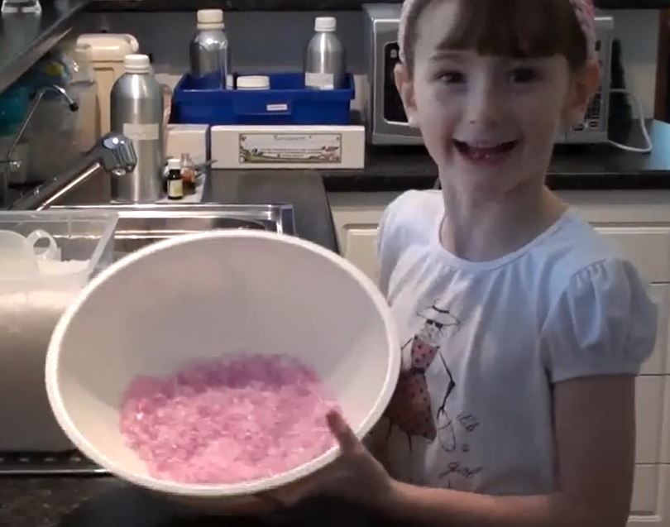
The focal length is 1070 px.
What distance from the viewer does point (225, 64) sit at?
2.46m

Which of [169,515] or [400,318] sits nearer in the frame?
[169,515]

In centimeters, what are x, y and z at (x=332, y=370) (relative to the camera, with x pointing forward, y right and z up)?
(103, 0, -10)

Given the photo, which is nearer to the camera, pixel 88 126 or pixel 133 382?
pixel 133 382

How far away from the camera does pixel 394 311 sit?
1102mm

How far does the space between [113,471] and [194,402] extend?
0.67ft

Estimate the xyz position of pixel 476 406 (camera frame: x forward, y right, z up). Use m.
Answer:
(1.00, 0.13, -0.13)

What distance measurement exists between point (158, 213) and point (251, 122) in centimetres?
60

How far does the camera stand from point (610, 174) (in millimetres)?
2225

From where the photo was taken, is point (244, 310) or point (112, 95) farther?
point (112, 95)

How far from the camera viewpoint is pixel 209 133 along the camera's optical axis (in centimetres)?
237

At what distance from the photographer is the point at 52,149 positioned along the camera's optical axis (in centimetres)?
210

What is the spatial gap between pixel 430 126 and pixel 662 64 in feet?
7.39

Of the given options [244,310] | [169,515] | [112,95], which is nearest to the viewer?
[169,515]

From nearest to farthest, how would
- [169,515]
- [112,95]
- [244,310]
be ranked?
[169,515] → [244,310] → [112,95]

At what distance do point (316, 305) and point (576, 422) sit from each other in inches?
10.8

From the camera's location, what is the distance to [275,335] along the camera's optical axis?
3.50ft

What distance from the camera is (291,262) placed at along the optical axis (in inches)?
39.9

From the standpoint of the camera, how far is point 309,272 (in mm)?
1016

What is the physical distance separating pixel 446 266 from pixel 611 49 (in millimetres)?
1573

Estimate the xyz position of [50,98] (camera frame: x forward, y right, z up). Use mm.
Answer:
(2047, -546, 316)

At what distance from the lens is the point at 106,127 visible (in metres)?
2.34

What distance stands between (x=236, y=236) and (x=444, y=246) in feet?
0.71
